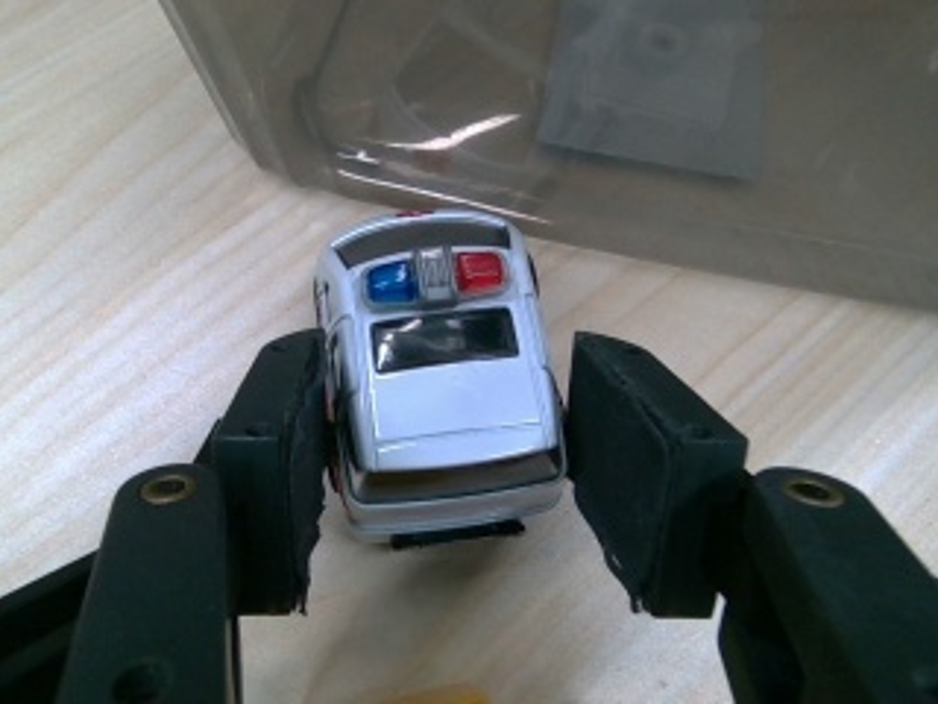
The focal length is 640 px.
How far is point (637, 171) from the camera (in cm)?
14.5
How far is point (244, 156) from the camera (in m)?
0.153
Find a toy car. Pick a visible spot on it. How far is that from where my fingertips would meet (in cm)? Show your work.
Where the fingertips would meet: pixel (453, 388), depth ≈ 11.2 cm
Toy car: pixel (444, 406), depth ≈ 8.7 cm
Forward = object depth - fingertip depth = 8.7 - 11.2 = -2.5 cm
Right of the fingertips ≈ -0.4 cm
Down from the fingertips ≈ 0.1 cm
Total distance = sqrt(forward^2 + right^2 + down^2) = sqrt((-2.5)^2 + (-0.4)^2 + 0.1^2) = 2.5 cm
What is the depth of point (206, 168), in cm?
15.2
